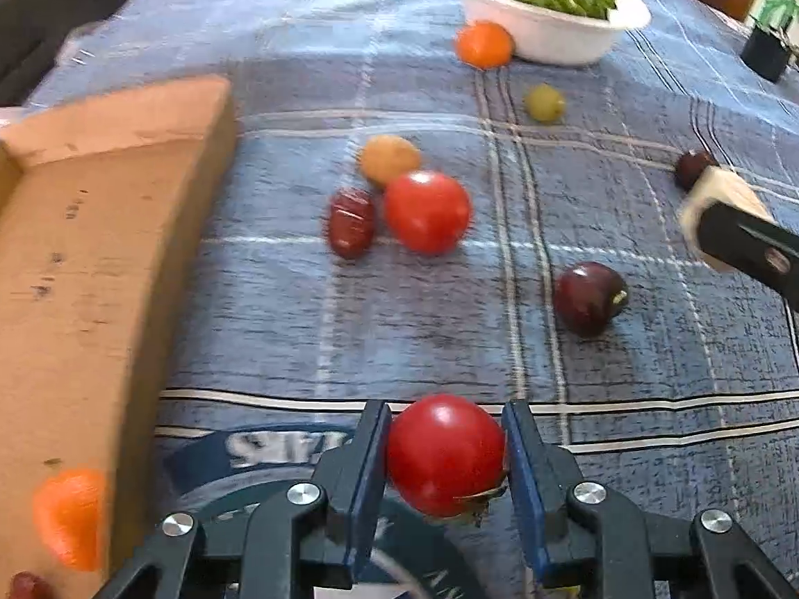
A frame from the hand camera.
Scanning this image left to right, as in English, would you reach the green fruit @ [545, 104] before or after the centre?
after

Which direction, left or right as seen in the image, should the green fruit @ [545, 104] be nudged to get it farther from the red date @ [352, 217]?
right

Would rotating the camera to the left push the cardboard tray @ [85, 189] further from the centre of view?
no

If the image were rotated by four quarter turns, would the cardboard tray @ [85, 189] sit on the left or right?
left

